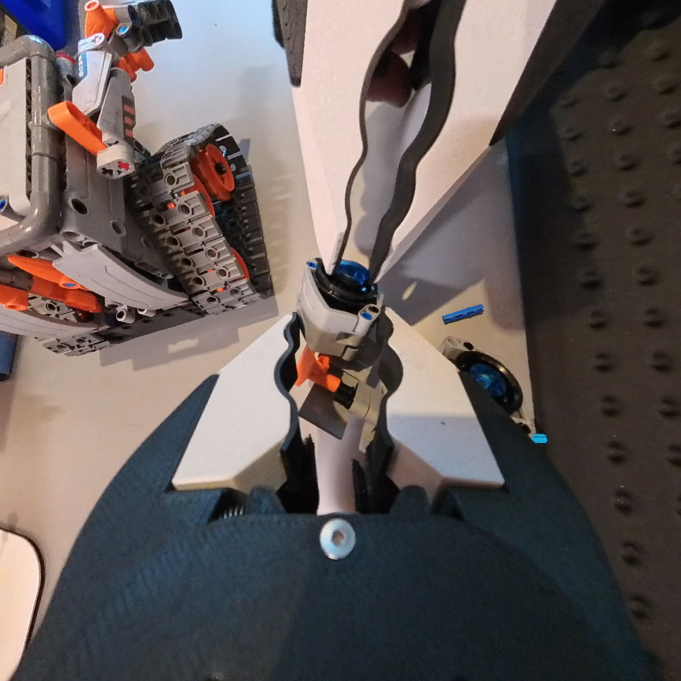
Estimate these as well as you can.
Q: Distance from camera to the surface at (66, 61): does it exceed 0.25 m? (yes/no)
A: No
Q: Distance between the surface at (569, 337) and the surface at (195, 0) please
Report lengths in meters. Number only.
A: 0.428
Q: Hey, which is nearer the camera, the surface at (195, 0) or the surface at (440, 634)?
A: surface at (440, 634)
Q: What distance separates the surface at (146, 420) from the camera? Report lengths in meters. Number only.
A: 0.213
